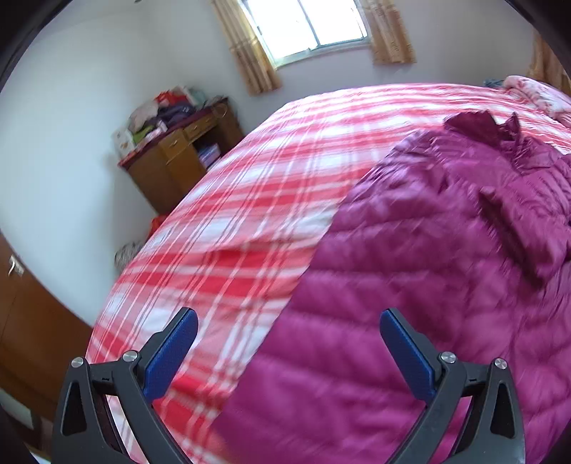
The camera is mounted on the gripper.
Q: The jacket located at (428,268) vs the spot at (189,100): is the first one farther from the camera? (Y/N)
A: N.
Q: Estimate the real-world distance between the wooden desk located at (171,161) and the bare bedspread located at (250,214). In centimeters, please. Round it.
A: Roughly 134 cm in a straight line.
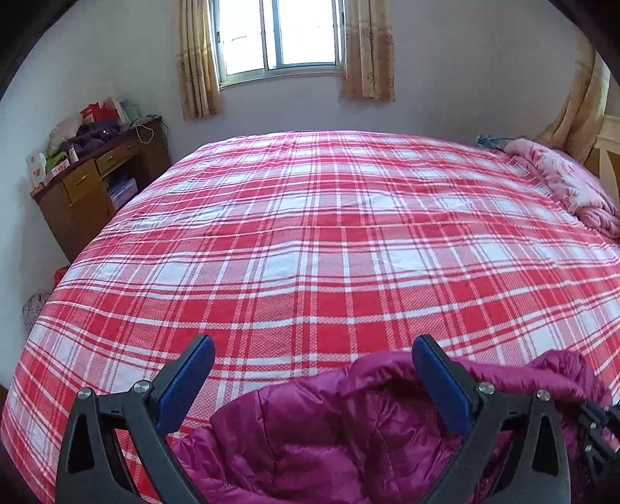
Q: The spot at (115,252) vs the spot at (255,152): is the first one farther from the camera? (Y/N)
A: N.
Q: Estimate the real-world distance between the spot at (255,152) and the spot at (450,174). In centimeters, please. Round it.
A: Roughly 54 cm in a straight line.
